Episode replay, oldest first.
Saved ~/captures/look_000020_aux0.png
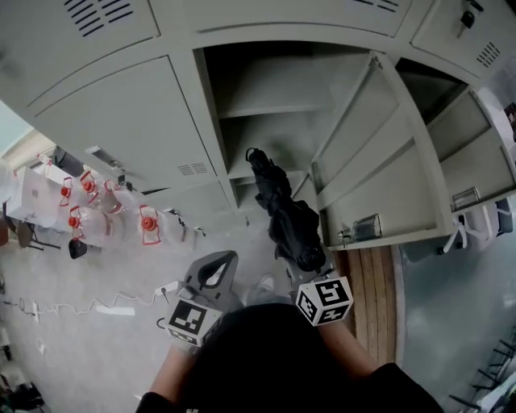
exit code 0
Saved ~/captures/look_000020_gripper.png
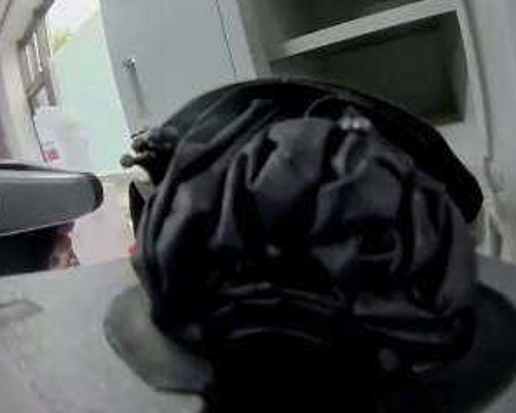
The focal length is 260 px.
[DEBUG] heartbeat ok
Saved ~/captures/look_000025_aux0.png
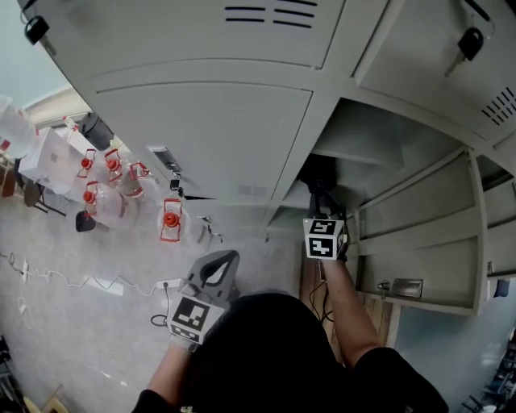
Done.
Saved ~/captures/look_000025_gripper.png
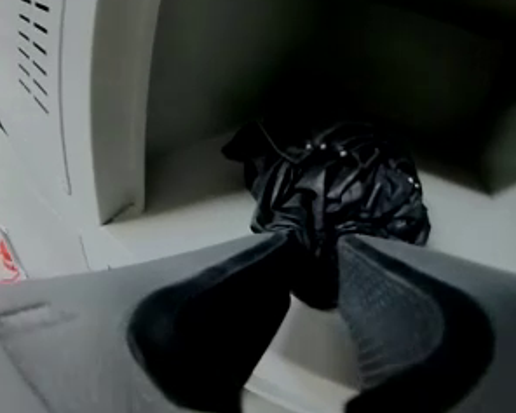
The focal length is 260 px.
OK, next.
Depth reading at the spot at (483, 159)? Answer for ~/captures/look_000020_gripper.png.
8.8 inches.
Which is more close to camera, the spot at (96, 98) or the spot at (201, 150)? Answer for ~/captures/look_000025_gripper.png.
The spot at (96, 98).
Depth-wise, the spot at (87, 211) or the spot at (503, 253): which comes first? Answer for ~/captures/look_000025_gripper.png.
The spot at (87, 211).
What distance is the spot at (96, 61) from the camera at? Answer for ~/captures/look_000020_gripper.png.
66.1 inches.
